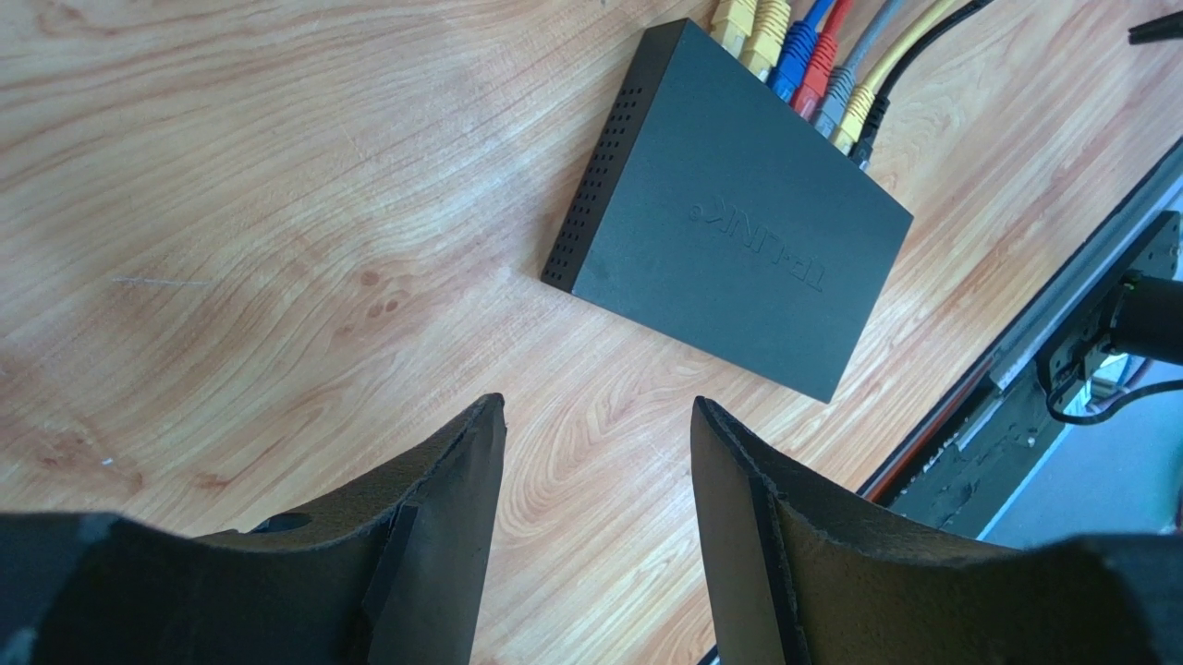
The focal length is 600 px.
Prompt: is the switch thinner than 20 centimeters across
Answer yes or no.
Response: Yes.

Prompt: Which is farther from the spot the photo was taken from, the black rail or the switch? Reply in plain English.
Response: It's the black rail.

